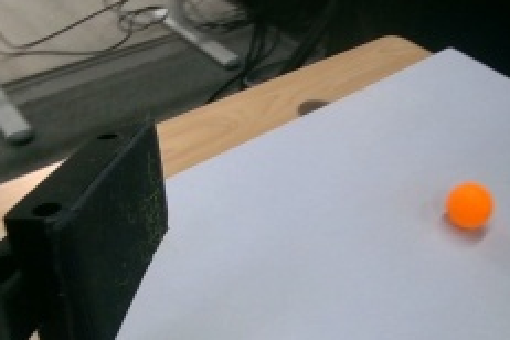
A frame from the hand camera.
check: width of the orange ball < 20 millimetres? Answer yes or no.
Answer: No.
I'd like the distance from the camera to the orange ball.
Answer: The camera sees the orange ball at a depth of 407 millimetres.
